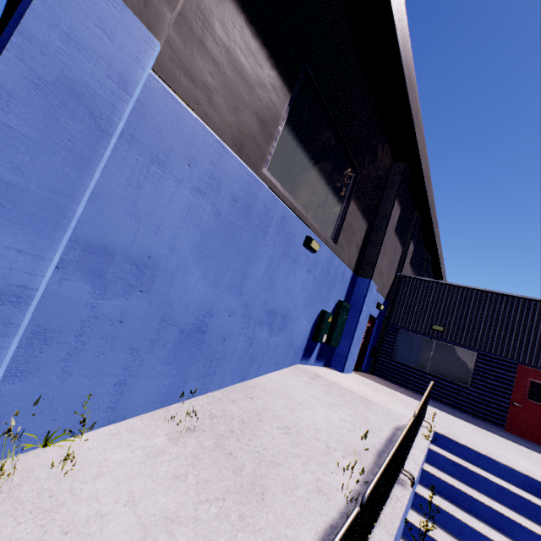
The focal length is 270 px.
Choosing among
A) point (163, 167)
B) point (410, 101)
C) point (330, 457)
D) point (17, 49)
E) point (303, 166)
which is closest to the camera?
point (17, 49)

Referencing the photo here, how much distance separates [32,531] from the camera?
2.41 m

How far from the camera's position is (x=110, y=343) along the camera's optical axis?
3.69 meters

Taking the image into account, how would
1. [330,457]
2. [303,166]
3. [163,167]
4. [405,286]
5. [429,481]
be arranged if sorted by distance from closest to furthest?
1. [163,167]
2. [330,457]
3. [429,481]
4. [303,166]
5. [405,286]

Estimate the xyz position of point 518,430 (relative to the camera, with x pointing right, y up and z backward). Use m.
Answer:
(8.91, -5.75, -9.71)

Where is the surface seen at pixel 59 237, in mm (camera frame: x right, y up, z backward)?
(-2062, 326, -2645)

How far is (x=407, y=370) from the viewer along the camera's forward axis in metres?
12.1

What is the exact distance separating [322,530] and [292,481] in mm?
660

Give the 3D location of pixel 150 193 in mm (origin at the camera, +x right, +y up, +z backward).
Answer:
(-1662, 1067, -3732)

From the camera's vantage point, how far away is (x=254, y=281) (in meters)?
5.74

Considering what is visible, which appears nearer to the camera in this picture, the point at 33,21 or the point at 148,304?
the point at 33,21

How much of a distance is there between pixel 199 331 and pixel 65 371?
1.96 metres

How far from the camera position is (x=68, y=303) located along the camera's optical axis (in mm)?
3229

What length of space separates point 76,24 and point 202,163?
202 cm

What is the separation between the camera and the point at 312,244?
251 inches

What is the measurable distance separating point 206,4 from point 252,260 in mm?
4018

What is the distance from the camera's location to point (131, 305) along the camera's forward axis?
3.82m

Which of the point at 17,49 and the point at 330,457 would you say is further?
the point at 330,457

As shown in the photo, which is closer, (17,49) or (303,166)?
(17,49)

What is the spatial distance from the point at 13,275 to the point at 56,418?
204 centimetres

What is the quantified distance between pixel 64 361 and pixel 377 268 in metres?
9.71

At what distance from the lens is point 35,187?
8.02 feet

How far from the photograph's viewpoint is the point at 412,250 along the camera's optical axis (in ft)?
46.5
